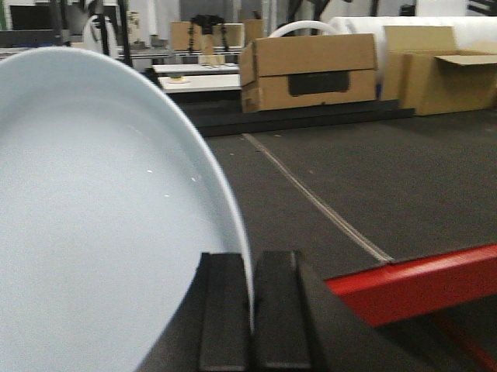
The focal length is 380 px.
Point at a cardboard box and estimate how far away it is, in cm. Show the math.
Position in the image: (296, 71)
Edge pixels: (304, 36), (311, 105)
Size in the image = sqrt((311 - 304)^2 + (105 - 36)^2) = 69 px
Actual size ≈ 25.4 cm
Distance = focal length * actual size / size in the image = 380 * 25.4 / 69 = 139.9 cm
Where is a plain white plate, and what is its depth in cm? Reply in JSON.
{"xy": [116, 197], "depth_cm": 17.5}
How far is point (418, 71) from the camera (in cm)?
149.4
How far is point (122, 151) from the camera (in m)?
0.18
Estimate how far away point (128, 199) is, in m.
0.17
